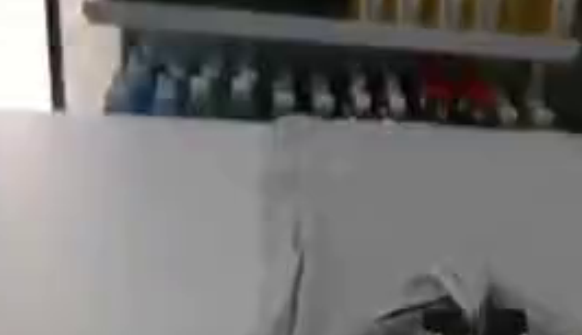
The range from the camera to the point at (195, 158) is 50.8 cm.
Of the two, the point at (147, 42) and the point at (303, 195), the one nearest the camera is the point at (303, 195).
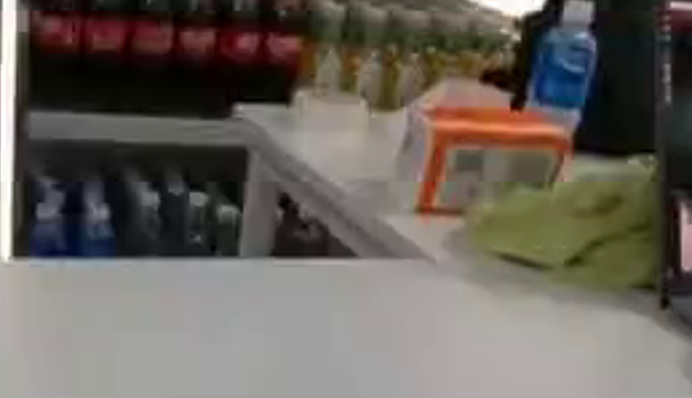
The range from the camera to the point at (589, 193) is 79.2 cm.
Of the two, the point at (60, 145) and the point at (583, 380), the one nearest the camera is the point at (583, 380).
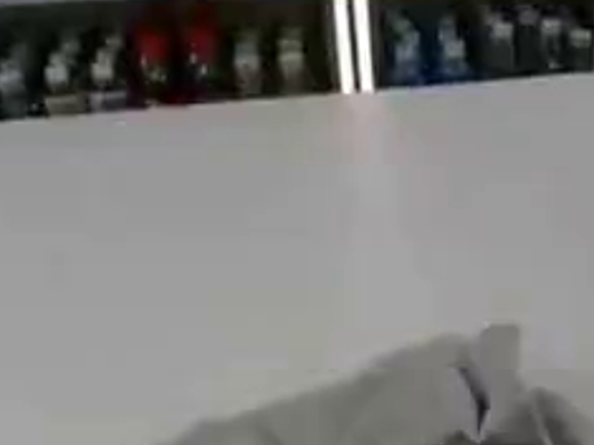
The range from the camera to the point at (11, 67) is 143.3 cm.
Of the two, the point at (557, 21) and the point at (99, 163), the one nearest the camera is the point at (99, 163).
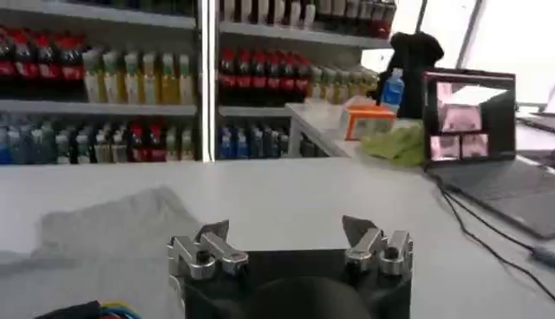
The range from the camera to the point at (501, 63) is 230.2 cm.
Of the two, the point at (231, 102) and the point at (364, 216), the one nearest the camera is the point at (364, 216).
